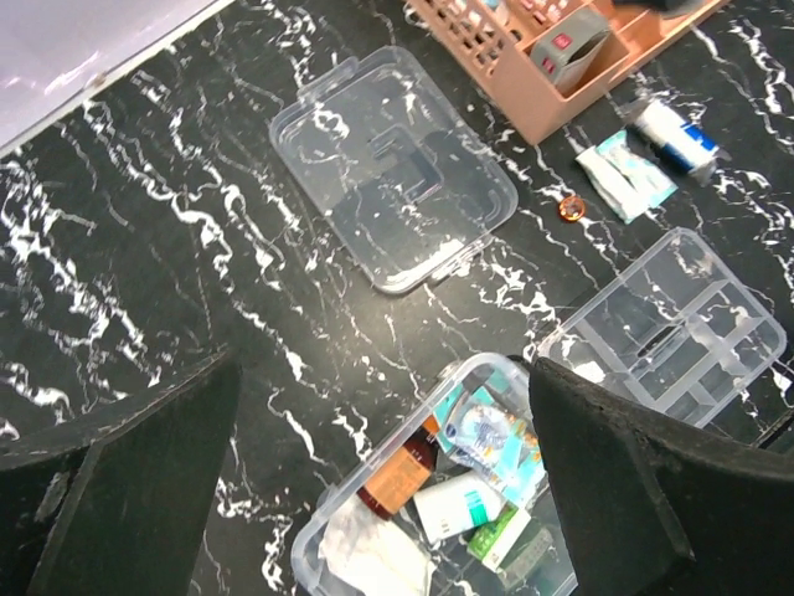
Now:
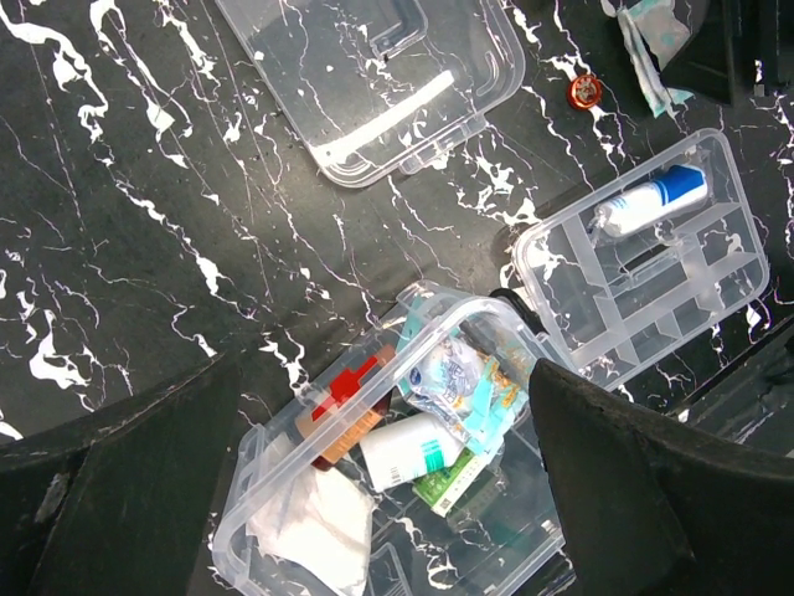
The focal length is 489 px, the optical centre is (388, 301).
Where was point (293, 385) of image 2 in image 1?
[359, 452]
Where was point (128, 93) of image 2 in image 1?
[245, 245]
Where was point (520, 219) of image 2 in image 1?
[534, 308]
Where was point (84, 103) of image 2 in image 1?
[218, 254]
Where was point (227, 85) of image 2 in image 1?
[308, 233]
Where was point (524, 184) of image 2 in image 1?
[533, 281]
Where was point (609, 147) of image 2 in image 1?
[602, 246]
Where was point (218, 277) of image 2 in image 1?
[302, 366]
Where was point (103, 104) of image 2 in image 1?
[229, 254]
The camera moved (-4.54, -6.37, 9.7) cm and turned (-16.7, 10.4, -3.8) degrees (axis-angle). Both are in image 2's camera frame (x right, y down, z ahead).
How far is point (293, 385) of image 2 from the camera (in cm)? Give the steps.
Match in image 1: (359, 452)
Lens distortion: small
With the camera's turn undone = (359, 452) rotated by (16.7, -10.4, 3.8) degrees = (266, 302)
Shift in y = 302 − 385 = -83 px
Pixels from centre = 302 − 301 = 1 px
Depth = (focal length × move down − pixels from centre × move ahead) ÷ shift = (489 × (-6.37) − 1 × 9.7) ÷ (-83) = (-3114.93 − 9.7) ÷ (-83) = -3124.63 ÷ (-83) = 37.6 cm
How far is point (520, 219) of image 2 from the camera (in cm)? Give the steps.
Match in image 1: (534, 308)
Lens distortion: small
With the camera's turn undone = (534, 308) rotated by (16.7, -10.4, 3.8) degrees = (448, 171)
Shift in x = 448 − 520 = -72 px
Pixels from centre = 448 − 388 = 60 px
Depth = (focal length × move right − pixels from centre × move ahead) ÷ shift = (489 × (-4.54) − 60 × 9.7) ÷ (-72) = (-2220.06 − 582) ÷ (-72) = -2802.06 ÷ (-72) = 38.9 cm
